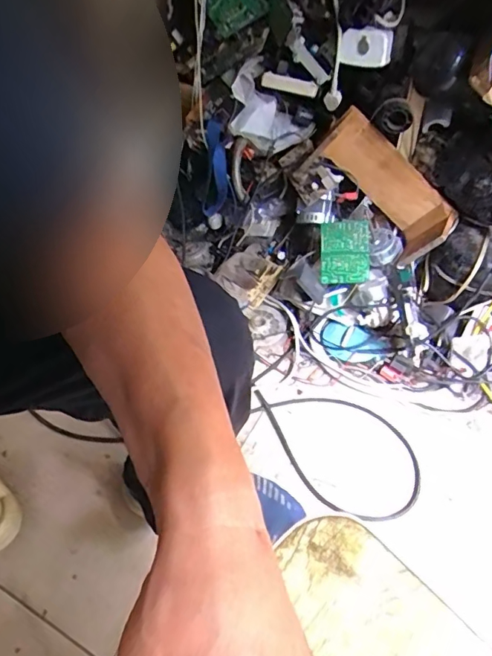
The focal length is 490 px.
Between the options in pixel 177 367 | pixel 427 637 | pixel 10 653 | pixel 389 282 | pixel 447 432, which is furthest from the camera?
pixel 389 282

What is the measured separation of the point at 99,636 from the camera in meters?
0.67

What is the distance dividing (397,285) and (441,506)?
424 mm

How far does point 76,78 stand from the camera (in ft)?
3.06

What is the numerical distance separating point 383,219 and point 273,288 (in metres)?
0.28

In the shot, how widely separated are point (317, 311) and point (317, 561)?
724mm

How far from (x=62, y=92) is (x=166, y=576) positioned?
0.98m

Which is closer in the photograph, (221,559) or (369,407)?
(221,559)

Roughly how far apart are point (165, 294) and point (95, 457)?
64.9 centimetres

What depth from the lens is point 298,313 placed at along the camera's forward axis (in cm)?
102.4

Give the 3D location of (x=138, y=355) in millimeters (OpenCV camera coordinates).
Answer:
(-56, 14, 252)

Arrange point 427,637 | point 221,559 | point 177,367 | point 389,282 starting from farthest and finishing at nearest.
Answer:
1. point 389,282
2. point 427,637
3. point 177,367
4. point 221,559

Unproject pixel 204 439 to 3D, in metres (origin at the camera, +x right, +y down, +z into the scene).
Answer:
(-0.018, 0.046, 0.203)

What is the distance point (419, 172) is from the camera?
0.96 m

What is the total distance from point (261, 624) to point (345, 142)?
94.9 cm

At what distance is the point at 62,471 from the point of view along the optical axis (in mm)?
828

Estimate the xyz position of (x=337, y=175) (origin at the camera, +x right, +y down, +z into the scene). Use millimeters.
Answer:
(188, -312, 996)

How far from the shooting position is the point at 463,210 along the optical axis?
0.97 metres

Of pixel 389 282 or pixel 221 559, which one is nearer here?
pixel 221 559

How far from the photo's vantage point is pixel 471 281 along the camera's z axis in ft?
3.06

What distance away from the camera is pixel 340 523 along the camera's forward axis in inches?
12.65

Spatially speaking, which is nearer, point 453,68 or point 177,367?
point 177,367

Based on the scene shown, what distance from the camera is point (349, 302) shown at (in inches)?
38.75
